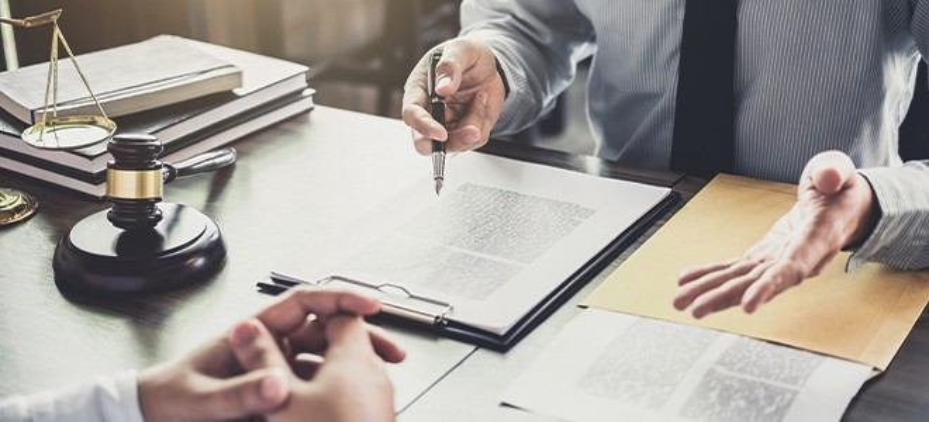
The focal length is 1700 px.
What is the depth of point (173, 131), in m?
1.636
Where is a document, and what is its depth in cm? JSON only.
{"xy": [486, 235], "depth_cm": 146.1}
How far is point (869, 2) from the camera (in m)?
1.622
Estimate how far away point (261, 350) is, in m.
1.195
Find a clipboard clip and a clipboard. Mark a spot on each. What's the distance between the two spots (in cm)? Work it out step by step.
Clipboard clip: at (379, 291), depth ≈ 136.9 cm
Clipboard: at (438, 310), depth ≈ 133.8 cm
Offset in the image plane ≈ 5.0 cm
Depth offset = 136.9 − 133.8 = 3.1 cm
Distance = √(offset in the image plane² + depth offset²) = √(5.0² + 3.1²) = 5.9 cm
